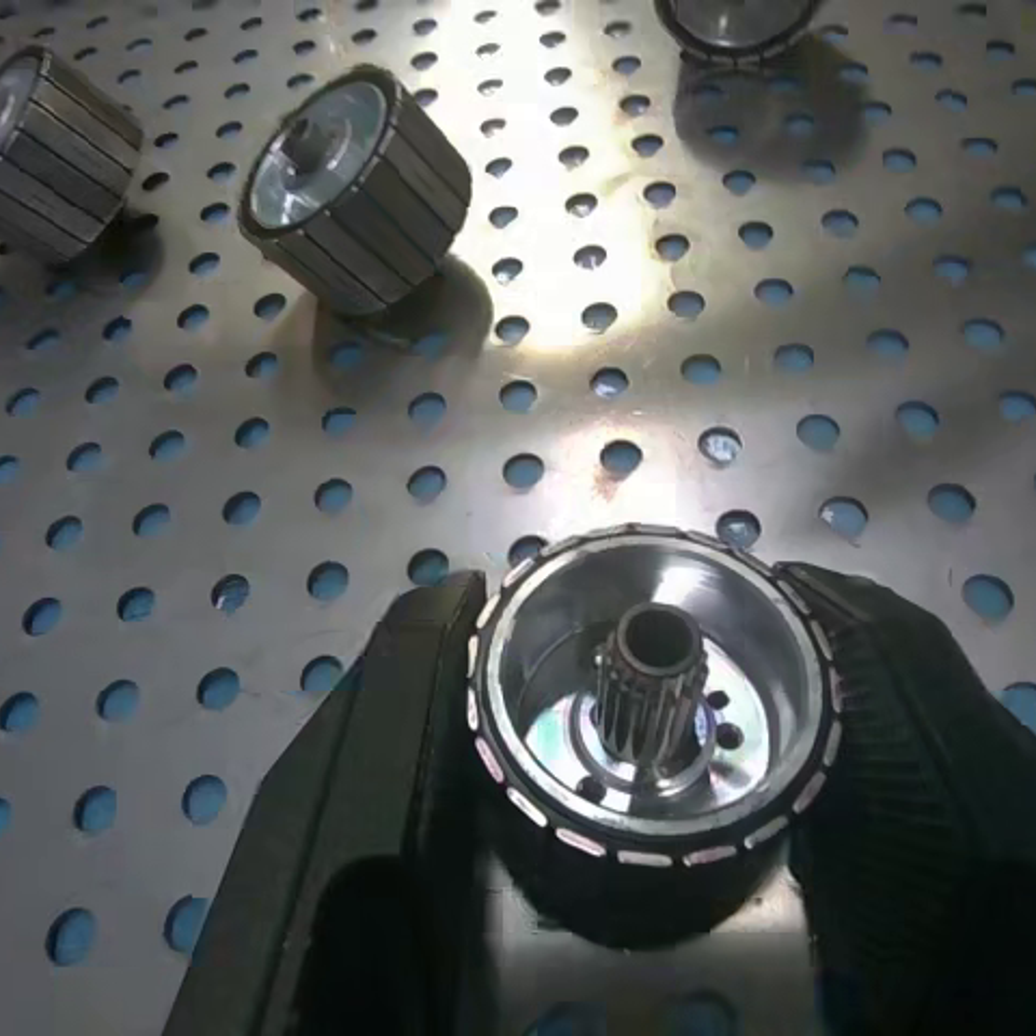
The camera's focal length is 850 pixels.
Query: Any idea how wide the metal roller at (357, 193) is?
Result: 3.6 centimeters
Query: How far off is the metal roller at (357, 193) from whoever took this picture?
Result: 13.2 centimeters
